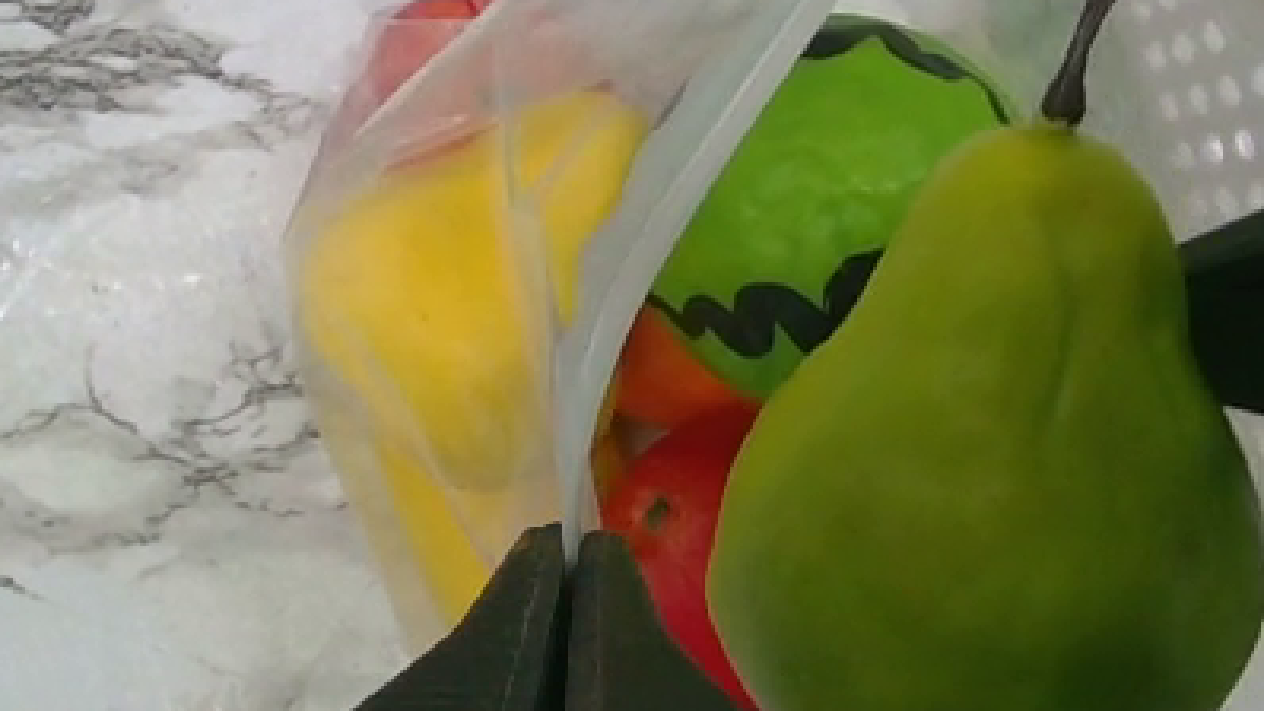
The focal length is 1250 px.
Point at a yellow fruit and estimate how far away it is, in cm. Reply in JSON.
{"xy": [436, 287], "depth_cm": 24.9}
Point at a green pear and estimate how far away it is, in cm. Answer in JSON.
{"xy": [992, 534], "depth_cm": 13.7}
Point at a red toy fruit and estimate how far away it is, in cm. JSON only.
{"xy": [662, 509], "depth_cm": 28.6}
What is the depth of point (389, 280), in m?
0.251
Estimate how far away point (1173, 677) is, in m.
0.143
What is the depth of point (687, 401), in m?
0.286
